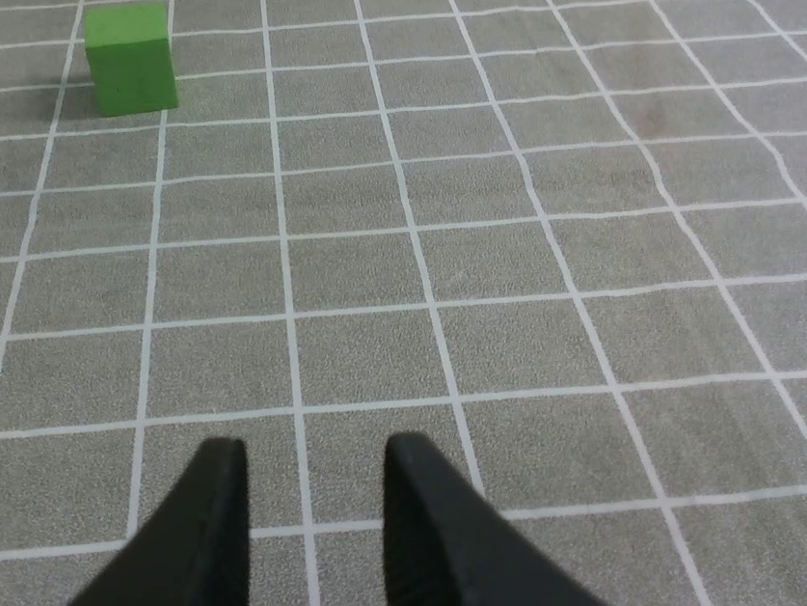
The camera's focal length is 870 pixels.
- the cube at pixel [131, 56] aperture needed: 0.033 meters
